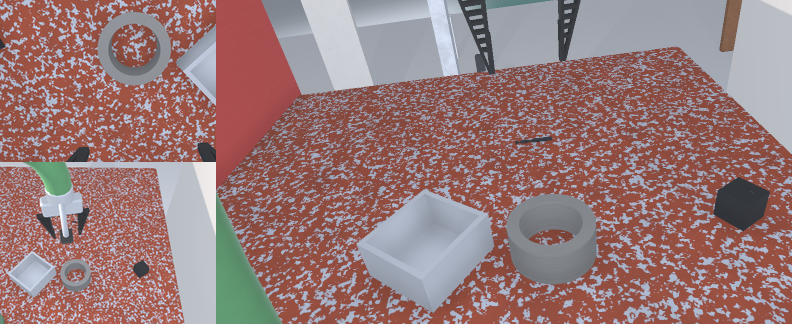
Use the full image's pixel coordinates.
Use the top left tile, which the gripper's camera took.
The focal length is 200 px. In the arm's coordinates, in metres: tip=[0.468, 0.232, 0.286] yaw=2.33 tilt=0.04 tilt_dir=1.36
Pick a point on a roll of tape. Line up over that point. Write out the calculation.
Roll of tape: pixel (138, 72)
Going straight down, the gripper lands at: (136, 59)
Gap right in the picture ≈ 0.001 m
Gap up in the picture ≈ -0.013 m
Picture right, in the arm's axes = (cos(yaw), sin(yaw)) = (cos(2.33), sin(2.33)) = (-0.688, 0.725)
Picture up, in the arm's axes = (-sin(yaw), cos(yaw)) = (-0.725, -0.688)
Move = gap right · picture right + gap up · picture up = 0.001 · (-0.688, 0.725) + (-0.013) · (-0.725, -0.688) = (0.009, 0.010) m
Target = tip + move = (0.468, 0.232) + (0.009, 0.010) = (0.477, 0.242) m
Distance to move = √(0.009² + 0.010²) = 0.013 m
Lined up before moving (within 0.02 m)? 0.013 < 0.02, so yes
